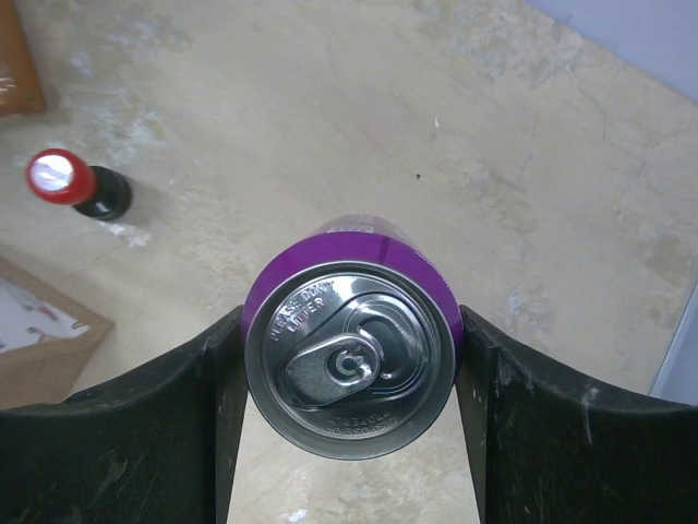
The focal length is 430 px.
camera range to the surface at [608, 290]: 15.4 in
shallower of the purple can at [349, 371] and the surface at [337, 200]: the purple can at [349, 371]
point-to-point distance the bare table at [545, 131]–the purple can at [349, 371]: 14.3 in
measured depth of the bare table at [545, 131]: 15.3 in
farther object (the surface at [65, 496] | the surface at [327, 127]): the surface at [327, 127]
